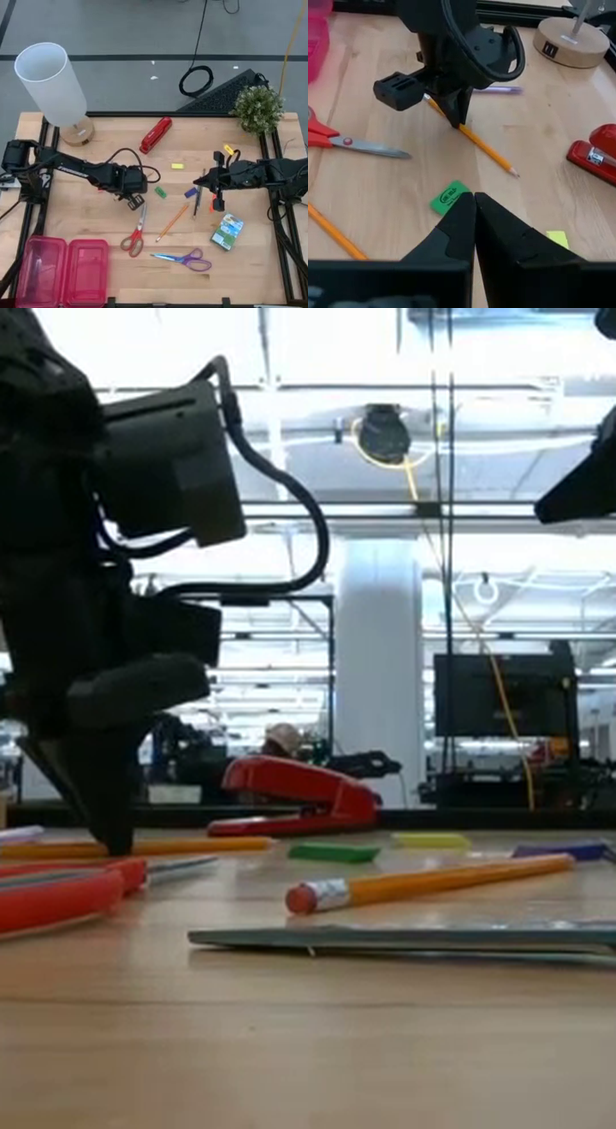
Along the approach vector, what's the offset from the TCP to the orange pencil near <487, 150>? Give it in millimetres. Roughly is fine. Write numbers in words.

Two hundred forty millimetres.

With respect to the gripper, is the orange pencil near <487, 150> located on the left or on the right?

Right.

